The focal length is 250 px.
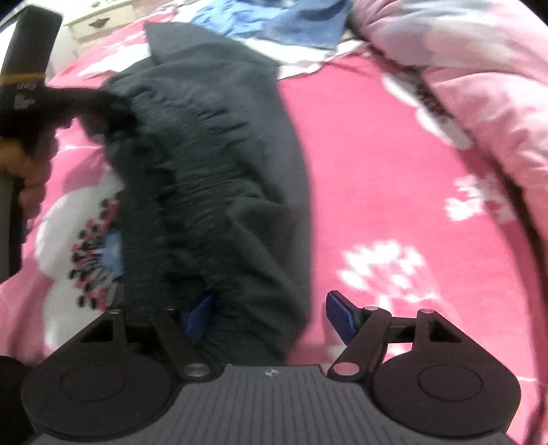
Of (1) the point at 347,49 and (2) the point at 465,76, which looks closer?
(2) the point at 465,76

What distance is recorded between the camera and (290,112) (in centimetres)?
26.2

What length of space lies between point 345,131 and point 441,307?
0.651 ft

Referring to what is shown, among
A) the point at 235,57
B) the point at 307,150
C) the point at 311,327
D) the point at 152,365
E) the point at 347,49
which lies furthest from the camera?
the point at 347,49

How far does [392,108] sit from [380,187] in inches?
6.05

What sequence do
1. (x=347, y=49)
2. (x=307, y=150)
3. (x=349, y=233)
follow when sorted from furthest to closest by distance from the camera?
(x=347, y=49), (x=307, y=150), (x=349, y=233)

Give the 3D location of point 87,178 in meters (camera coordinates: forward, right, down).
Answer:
(0.221, -0.201, -0.061)

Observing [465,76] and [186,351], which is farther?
[465,76]

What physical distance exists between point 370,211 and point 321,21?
15.58 inches

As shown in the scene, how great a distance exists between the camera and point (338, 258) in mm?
186

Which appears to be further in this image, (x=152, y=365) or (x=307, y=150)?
(x=307, y=150)

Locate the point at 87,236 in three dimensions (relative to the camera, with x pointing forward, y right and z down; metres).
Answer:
(0.193, -0.171, 0.002)

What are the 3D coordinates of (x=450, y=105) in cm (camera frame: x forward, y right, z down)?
(23.6, 22.5, -16.4)

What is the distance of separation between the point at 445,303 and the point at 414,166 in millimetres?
145

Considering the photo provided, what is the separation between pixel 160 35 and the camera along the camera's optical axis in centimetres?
27.2

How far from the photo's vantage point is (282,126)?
0.223 meters

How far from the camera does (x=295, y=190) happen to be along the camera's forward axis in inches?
7.79

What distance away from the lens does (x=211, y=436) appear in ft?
0.117

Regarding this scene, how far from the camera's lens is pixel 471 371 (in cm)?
4.4

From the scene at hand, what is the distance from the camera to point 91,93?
0.401 ft

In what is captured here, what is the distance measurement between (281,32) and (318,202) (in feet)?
1.082

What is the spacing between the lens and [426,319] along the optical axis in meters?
0.079

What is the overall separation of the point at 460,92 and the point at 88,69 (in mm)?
605
